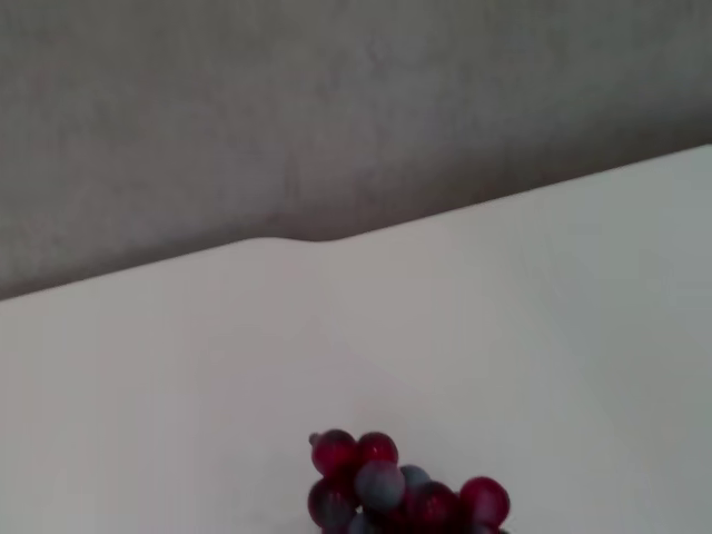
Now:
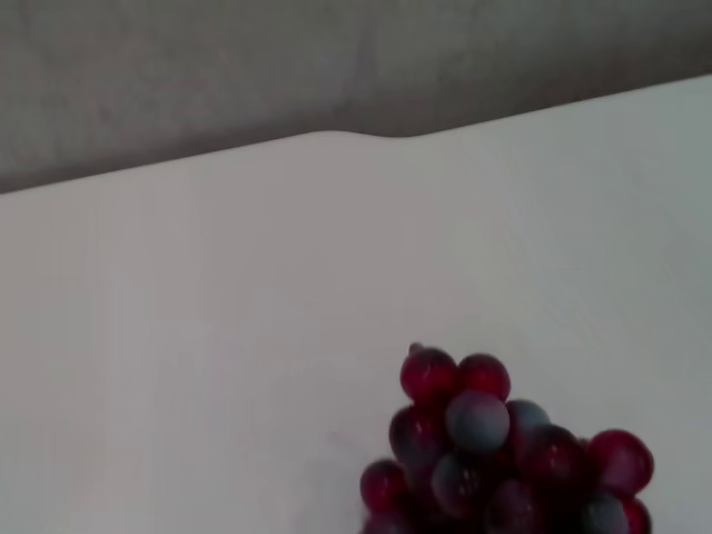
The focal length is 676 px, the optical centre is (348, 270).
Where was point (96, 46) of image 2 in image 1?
[49, 181]
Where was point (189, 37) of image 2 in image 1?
[132, 169]
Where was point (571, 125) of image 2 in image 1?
[471, 225]
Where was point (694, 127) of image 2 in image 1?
[574, 223]
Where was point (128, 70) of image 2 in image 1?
[78, 199]
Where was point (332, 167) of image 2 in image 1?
[264, 270]
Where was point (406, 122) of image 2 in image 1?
[330, 227]
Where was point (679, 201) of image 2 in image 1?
[560, 291]
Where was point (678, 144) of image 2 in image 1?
[560, 239]
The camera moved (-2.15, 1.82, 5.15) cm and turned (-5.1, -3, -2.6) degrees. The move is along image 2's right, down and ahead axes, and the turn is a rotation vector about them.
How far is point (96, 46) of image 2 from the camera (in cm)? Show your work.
In image 1: (49, 181)
Lens distortion: small
Without the rotation = (49, 181) rotated by (5.1, 3, 2.6) degrees = (92, 109)
Shift in y = 109 - 46 = 63 px
Pixels from centre = 109 - 270 = -161 px
Depth = (focal length * move down - pixels from centre * move ahead) / shift = (676 * 1.82 - (-161) * 5.15) / 63 = (1230.32 - (-829.15)) / 63 = 2059.47 / 63 = 32.7 cm
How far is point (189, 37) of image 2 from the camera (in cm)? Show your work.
In image 1: (132, 169)
Lens distortion: small
Without the rotation = (132, 169) rotated by (5.1, 3, 2.6) degrees = (173, 100)
Shift in y = 100 - 37 = 63 px
Pixels from centre = 100 - 270 = -170 px
Depth = (focal length * move down - pixels from centre * move ahead) / shift = (676 * 1.82 - (-170) * 5.15) / 63 = (1230.32 - (-875.5)) / 63 = 2105.82 / 63 = 33.4 cm
